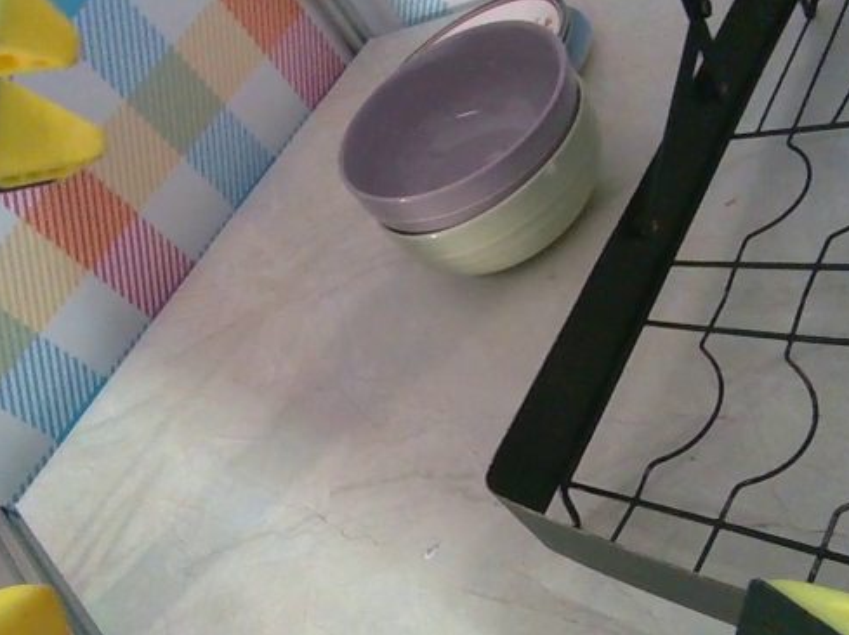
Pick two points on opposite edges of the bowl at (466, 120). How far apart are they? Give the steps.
Actual span ≈ 14.7 cm
Edges: (367, 207), (558, 40)
Span in pixels = √((558 - 367)² + (207 - 40)²) = 254 px
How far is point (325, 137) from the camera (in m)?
0.779
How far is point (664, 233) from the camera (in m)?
0.334
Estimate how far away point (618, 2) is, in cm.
57.1
